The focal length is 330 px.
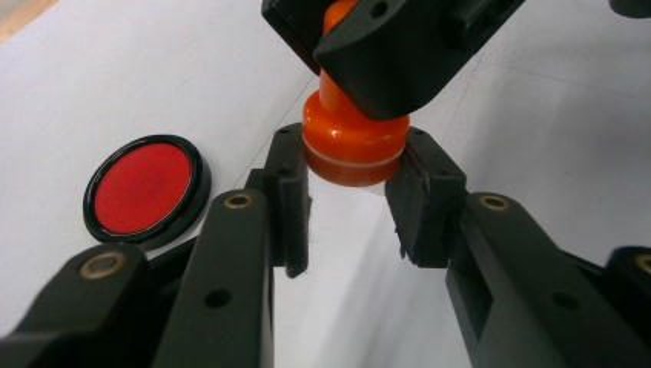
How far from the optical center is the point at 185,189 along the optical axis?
17.3 cm

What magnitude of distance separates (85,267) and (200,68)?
219 millimetres

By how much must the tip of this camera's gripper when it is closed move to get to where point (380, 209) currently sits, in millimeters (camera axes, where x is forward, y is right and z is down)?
(58, 22, 17)

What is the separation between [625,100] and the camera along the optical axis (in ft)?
0.571

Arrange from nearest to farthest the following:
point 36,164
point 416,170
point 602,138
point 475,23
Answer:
1. point 475,23
2. point 416,170
3. point 602,138
4. point 36,164

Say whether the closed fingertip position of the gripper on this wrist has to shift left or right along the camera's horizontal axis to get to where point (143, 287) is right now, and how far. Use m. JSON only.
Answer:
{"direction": "left", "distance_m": 0.035}

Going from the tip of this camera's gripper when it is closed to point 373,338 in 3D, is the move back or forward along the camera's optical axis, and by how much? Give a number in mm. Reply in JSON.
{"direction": "forward", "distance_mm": 30}

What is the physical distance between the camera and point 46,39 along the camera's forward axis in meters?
0.295

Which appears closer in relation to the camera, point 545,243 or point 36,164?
point 545,243

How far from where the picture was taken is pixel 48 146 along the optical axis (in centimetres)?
22.6

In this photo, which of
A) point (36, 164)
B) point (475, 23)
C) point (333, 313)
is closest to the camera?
point (475, 23)

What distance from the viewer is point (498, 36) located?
0.211 m

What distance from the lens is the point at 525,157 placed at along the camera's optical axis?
6.57 inches

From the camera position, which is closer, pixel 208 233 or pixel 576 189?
pixel 208 233

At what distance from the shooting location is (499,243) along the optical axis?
6.3cm

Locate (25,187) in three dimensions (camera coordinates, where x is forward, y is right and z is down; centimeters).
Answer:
(21.1, -19.1, 0.2)

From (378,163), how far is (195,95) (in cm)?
18.7

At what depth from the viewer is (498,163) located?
168 mm

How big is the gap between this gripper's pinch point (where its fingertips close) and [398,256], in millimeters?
65

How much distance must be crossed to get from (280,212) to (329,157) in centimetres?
1.7

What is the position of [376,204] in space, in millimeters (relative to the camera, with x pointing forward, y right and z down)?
(167, 26, 10)

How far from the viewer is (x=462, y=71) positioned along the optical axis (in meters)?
0.201

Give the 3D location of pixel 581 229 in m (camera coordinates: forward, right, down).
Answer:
(0.146, 0.113, 0.020)

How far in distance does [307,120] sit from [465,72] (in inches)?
6.24

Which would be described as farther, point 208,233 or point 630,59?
point 630,59

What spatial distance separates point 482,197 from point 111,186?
18.9cm

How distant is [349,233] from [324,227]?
0.041ft
